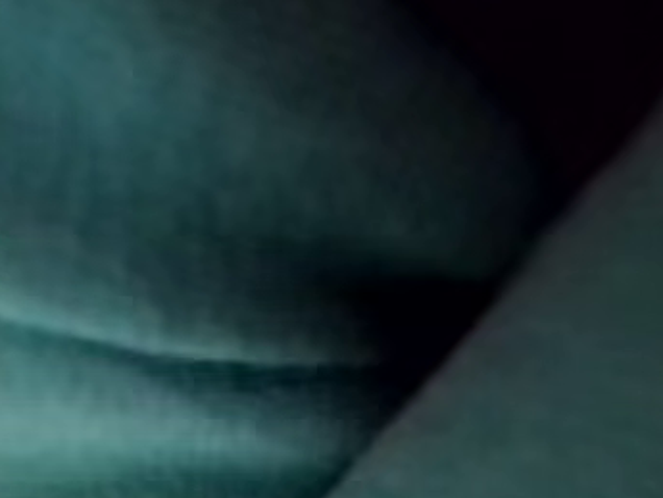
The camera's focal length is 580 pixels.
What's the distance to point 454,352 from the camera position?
roughly 6.7 centimeters
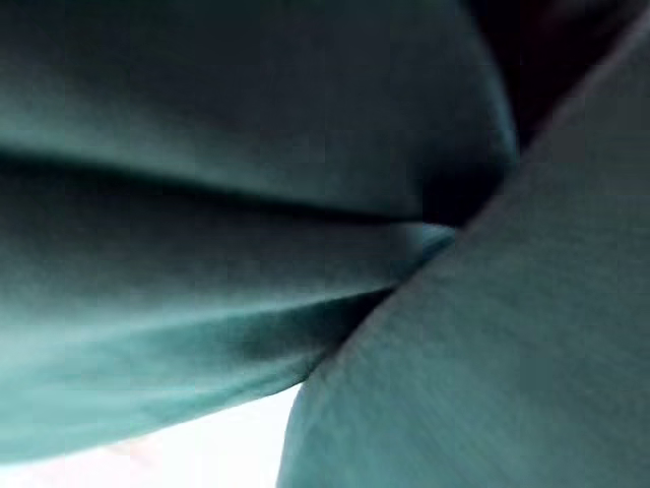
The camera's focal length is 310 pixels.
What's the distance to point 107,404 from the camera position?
roughly 9.2 centimeters
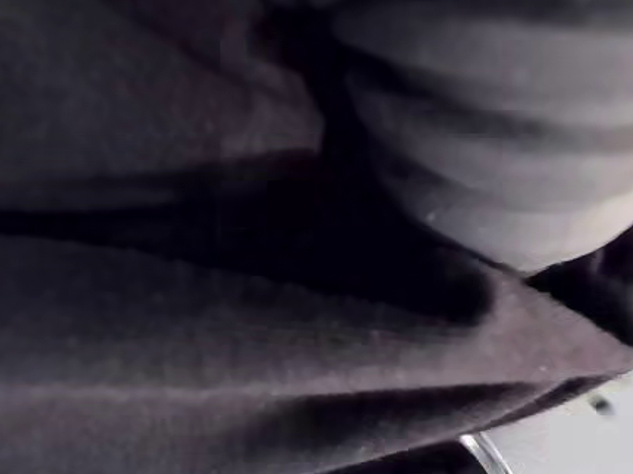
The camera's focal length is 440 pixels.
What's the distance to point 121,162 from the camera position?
roughly 6.7 centimeters
